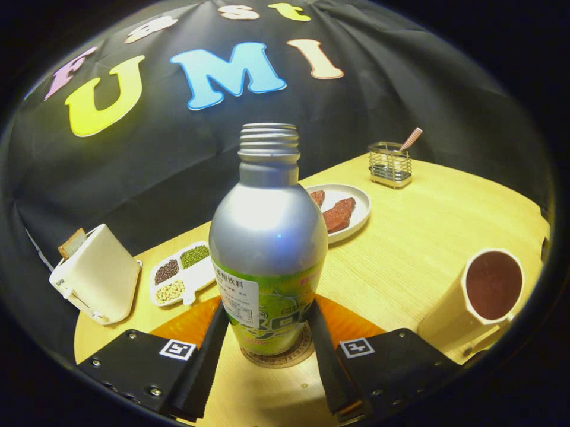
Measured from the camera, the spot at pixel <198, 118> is 44.0cm away.
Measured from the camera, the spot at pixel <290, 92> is 52.7cm away.
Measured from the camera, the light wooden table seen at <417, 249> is 21.9cm away.
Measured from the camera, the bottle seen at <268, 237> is 7.6cm away.
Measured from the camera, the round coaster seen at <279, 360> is 13.0cm away.
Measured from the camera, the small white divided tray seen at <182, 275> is 28.6cm away.
